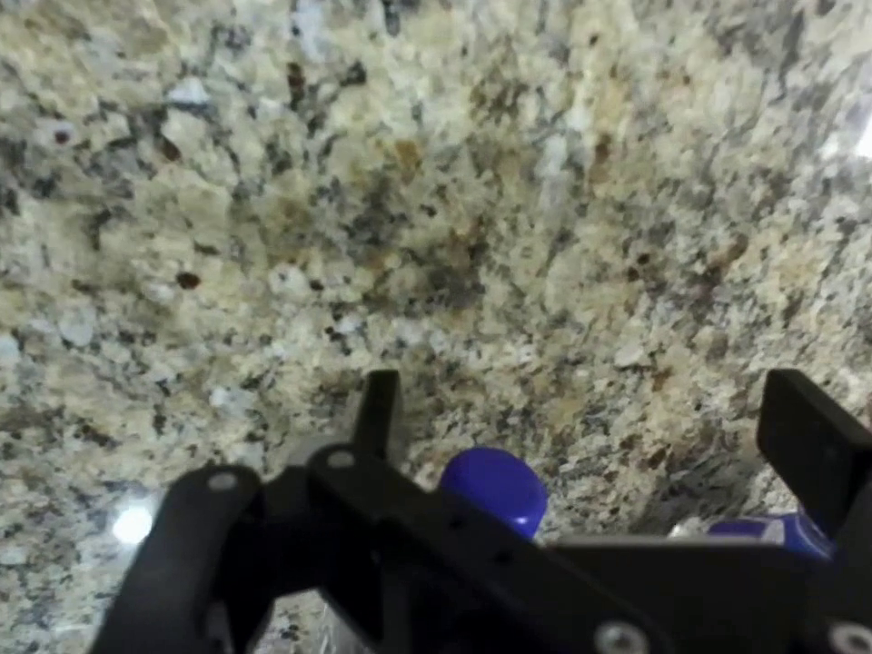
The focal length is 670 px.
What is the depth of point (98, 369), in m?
0.180
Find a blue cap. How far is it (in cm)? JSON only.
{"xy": [490, 478], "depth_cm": 18.6}
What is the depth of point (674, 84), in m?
0.168
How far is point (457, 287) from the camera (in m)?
0.188
